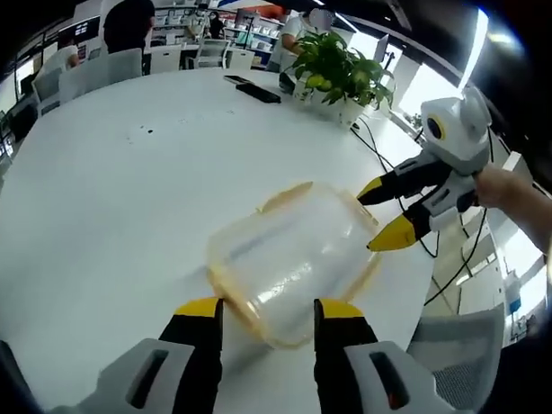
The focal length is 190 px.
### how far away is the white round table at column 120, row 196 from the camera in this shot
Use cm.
Roughly 19.5 cm.

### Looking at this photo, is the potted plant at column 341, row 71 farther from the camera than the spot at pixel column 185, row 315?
Yes.

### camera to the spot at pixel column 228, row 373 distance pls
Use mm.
121 mm, roughly.

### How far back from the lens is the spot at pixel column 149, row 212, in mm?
Roughly 198 mm from the viewpoint.

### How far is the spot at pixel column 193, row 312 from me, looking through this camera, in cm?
8.7 cm from the camera.

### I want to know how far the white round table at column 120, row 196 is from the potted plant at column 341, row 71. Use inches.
About 25.3 in.

